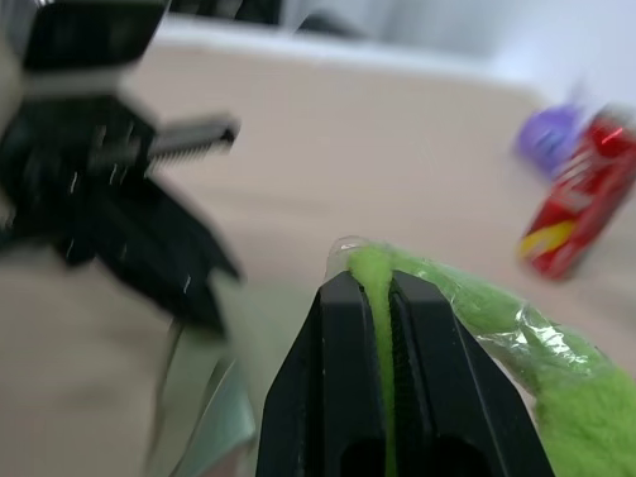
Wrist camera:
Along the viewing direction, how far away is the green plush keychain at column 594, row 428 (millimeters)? 83
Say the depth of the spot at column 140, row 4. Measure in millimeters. 152
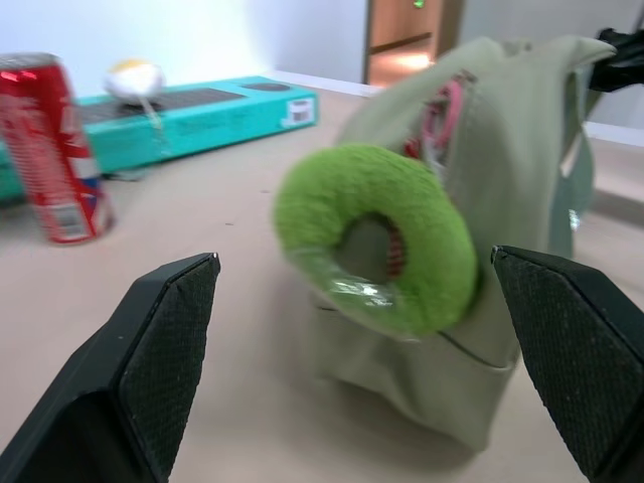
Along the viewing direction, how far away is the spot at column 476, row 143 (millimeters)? 132
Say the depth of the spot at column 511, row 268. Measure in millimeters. 95
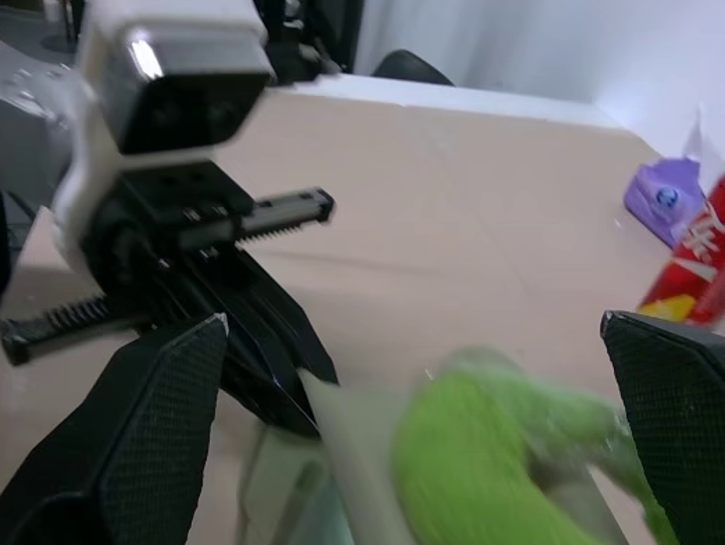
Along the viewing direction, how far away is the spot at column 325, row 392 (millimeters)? 129
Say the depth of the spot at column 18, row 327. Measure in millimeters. 162
